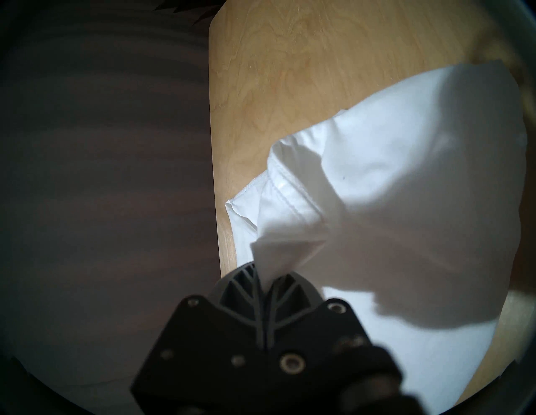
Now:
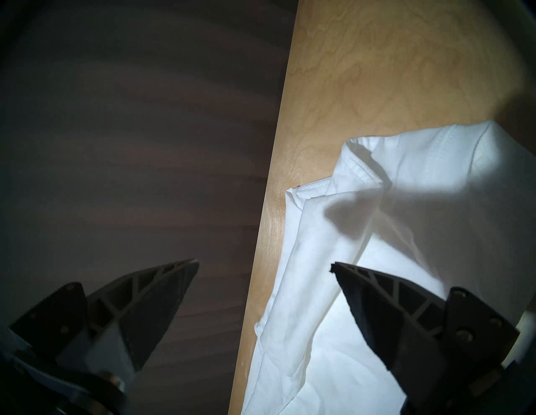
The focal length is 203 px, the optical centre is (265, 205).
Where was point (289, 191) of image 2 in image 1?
[228, 202]
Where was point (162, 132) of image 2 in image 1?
[123, 183]
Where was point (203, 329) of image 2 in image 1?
hidden
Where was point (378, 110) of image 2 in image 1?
[268, 121]
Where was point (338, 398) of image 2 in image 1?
hidden
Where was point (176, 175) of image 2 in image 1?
[143, 221]
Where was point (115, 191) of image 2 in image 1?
[88, 247]
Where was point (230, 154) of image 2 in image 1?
[191, 191]
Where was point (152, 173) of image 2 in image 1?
[120, 224]
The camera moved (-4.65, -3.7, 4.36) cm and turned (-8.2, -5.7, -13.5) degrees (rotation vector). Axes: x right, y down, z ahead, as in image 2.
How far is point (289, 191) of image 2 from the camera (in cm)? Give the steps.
Same point in image 1: (228, 202)
Lens distortion: small
Corrected for the turn = (228, 202) rotated by (8.2, 5.7, 13.5) degrees = (253, 167)
Shift in x = 253 - 289 = -36 px
Pixels from centre = 253 - 265 = -12 px
Depth = (focal length * move right - pixels from centre * move ahead) / shift = (203 * (-4.65) - (-12) * 4.36) / (-36) = (-943.95 - (-52.32)) / (-36) = -891.63 / (-36) = 24.8 cm
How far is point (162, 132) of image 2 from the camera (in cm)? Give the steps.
Same point in image 1: (123, 183)
Lens distortion: too large to triangulate
Depth by eye ≈ 64.1 cm
